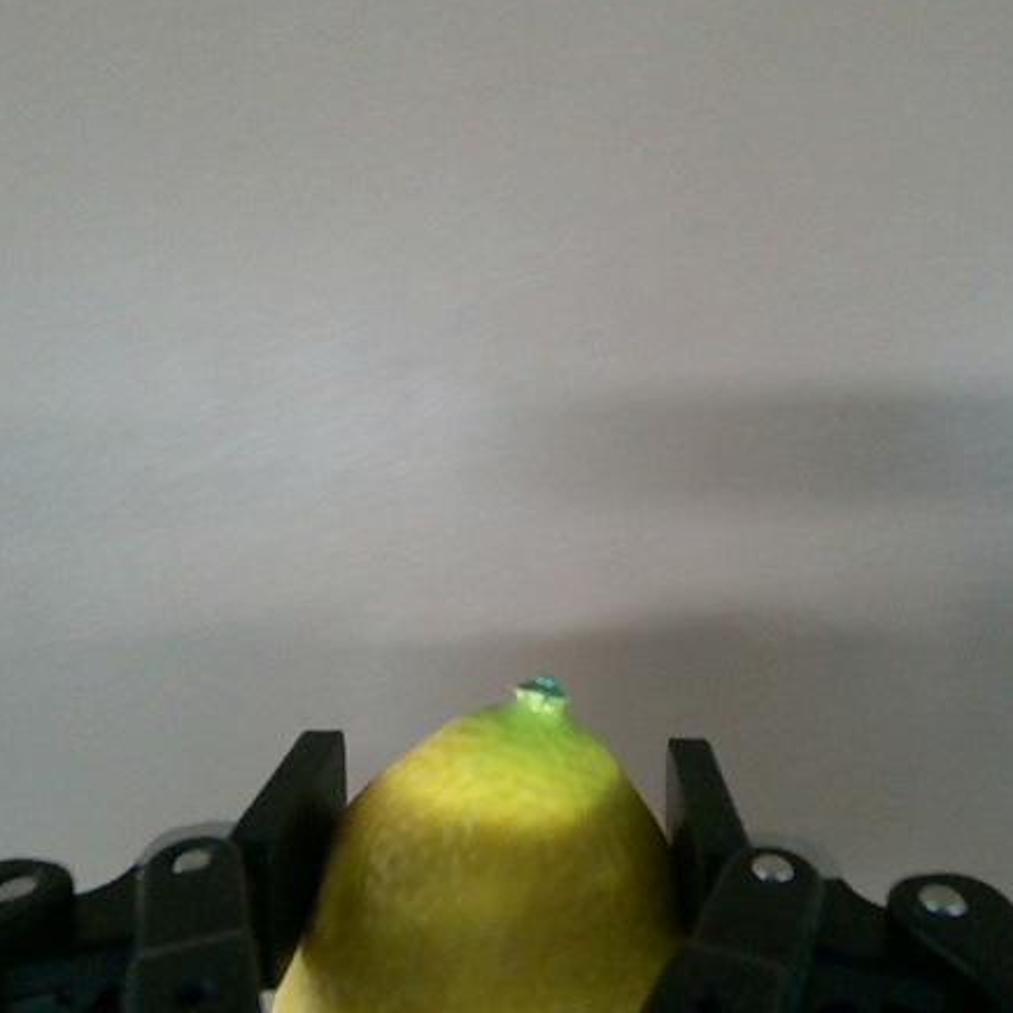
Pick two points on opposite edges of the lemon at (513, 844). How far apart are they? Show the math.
Real span ≈ 4.9 cm
Edges: (331, 844), (664, 844)
Span in pixels = 664 - 331 = 333 px
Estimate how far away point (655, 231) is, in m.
0.247
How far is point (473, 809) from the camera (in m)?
0.124
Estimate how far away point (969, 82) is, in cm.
24.2
